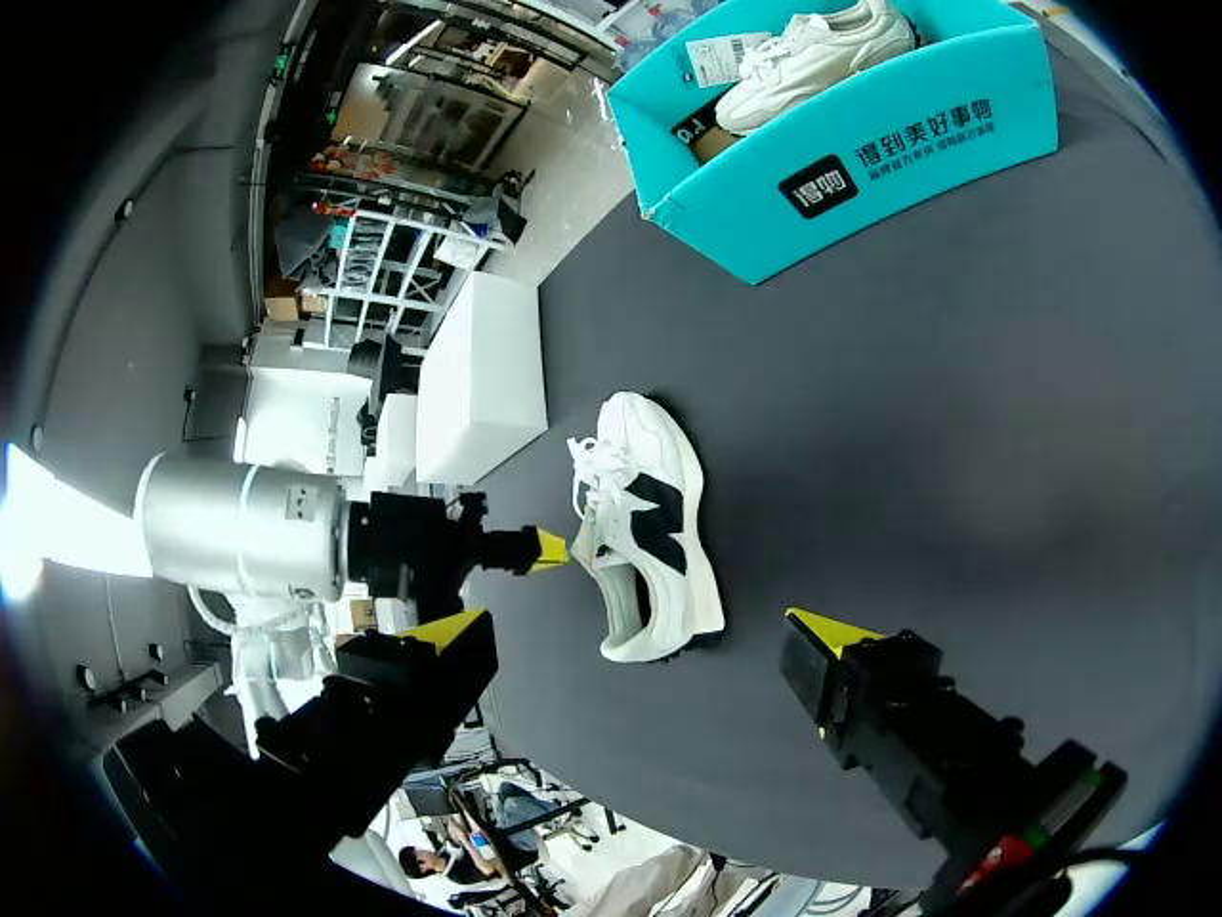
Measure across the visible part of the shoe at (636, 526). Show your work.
True span ~ 12.0 cm
Opposite edges: (577, 535), (696, 517)
Span in the image = sqrt((696 - 577)**2 + (535 - 517)**2) = 120 px
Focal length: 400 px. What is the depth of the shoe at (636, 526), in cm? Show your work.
Depth = focal length * true span / span in the image = 400 * 12.0 / 120 = 40.0 cm
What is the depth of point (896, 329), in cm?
27.0
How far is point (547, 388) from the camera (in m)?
0.661
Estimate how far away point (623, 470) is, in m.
0.402
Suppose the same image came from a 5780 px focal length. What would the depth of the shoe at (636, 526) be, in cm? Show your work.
Depth = focal length * true span / span in the image = 5780 * 12.0 / 120 = 578.0 cm
